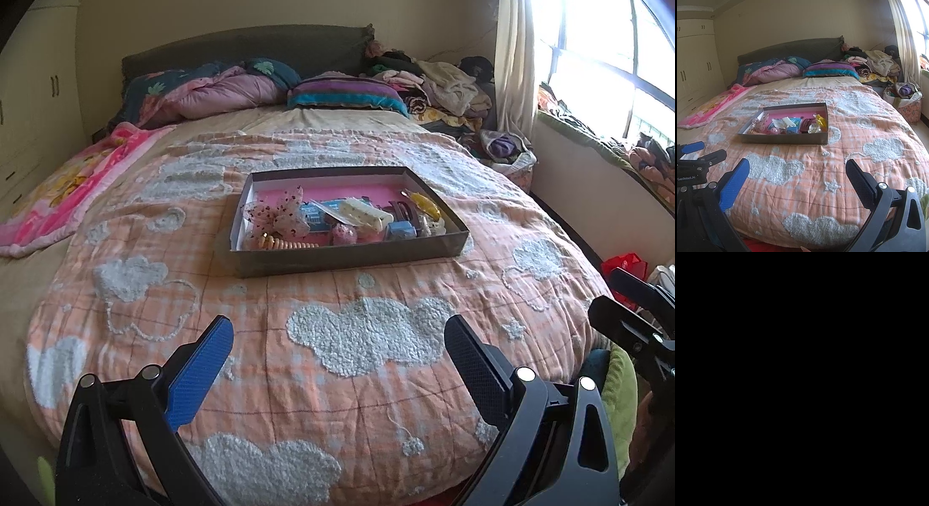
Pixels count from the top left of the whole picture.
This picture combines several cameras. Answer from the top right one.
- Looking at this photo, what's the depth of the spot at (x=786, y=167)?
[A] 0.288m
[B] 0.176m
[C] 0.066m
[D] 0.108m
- A
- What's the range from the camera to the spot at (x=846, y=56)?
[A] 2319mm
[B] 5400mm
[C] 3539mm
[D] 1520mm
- D
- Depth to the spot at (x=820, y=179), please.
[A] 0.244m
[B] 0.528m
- A
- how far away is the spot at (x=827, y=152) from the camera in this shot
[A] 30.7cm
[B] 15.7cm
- A
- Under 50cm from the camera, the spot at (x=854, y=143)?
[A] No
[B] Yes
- B
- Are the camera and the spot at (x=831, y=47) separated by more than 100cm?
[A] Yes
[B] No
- A
